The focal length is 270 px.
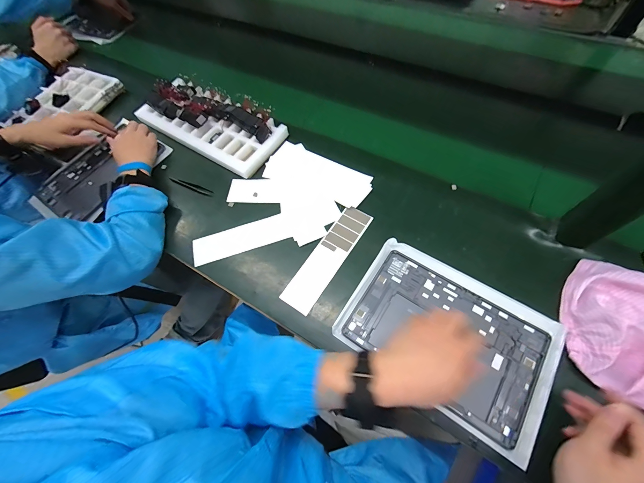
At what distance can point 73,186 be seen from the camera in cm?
62.6

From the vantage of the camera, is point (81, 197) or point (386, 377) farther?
point (81, 197)

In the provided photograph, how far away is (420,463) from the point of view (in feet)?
1.51

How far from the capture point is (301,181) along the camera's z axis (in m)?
0.62

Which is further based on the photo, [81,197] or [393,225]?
[81,197]

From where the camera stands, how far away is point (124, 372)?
0.25 m

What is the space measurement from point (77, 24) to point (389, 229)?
52.01 inches

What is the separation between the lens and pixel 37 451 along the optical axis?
0.523 feet

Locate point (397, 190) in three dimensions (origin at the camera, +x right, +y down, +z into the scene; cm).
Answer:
(14.4, -9.9, 52.5)

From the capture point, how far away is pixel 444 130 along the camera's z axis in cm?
82.1

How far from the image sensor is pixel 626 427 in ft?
0.92

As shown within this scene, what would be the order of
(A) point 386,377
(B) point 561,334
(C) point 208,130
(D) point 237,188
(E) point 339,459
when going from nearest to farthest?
(A) point 386,377, (B) point 561,334, (E) point 339,459, (D) point 237,188, (C) point 208,130

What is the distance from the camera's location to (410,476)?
0.44 m

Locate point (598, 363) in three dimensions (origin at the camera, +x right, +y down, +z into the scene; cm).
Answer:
(37.0, 16.3, 36.6)

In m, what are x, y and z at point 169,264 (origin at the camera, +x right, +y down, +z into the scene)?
(-0.436, 0.065, 0.784)

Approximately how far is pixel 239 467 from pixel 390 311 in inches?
11.09

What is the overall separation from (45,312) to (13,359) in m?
0.12

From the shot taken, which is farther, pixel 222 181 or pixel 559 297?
pixel 222 181

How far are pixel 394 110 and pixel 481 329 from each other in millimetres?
664

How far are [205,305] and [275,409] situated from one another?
2.392ft

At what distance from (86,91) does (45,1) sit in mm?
445

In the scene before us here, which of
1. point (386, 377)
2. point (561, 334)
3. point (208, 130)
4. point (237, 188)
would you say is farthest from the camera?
point (208, 130)

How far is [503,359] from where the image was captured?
39.0cm
